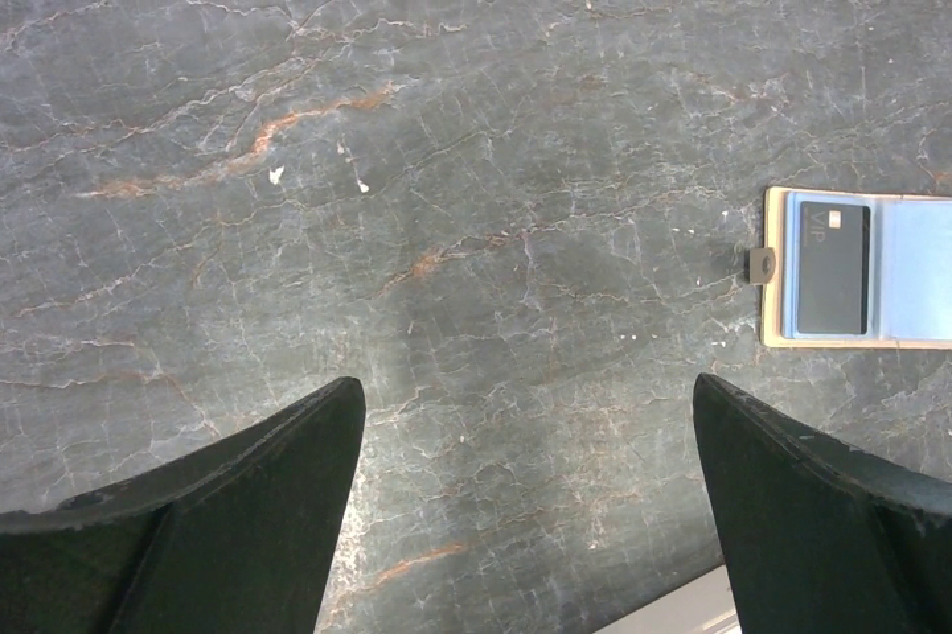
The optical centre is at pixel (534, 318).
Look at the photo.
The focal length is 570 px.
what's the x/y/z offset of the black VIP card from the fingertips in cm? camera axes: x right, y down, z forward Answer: (19.9, -8.0, 22.4)
